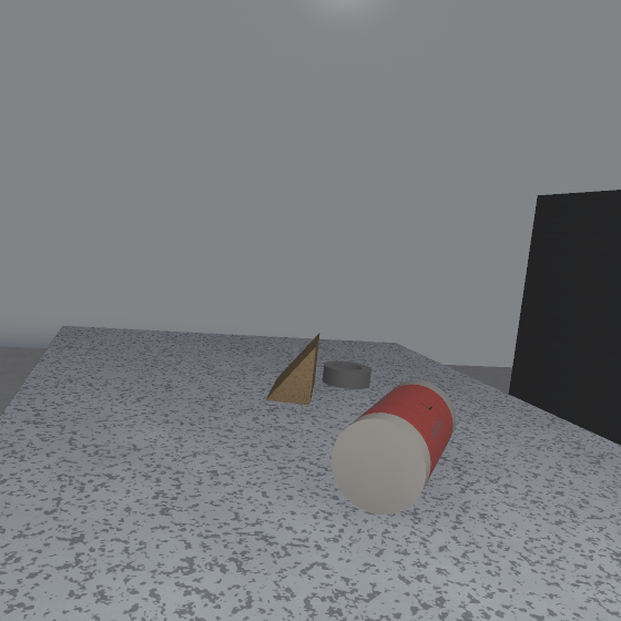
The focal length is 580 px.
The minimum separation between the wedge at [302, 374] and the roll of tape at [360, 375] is 1.1 cm.
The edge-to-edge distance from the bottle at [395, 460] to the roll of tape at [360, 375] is 13.1 cm.
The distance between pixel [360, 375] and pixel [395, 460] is 30.1 cm.
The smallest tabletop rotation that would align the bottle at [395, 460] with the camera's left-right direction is 68 deg.
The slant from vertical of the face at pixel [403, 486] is 0 deg.
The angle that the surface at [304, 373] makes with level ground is 90 deg.
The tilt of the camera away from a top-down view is 83 deg.
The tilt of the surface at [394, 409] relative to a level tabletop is 0 deg.
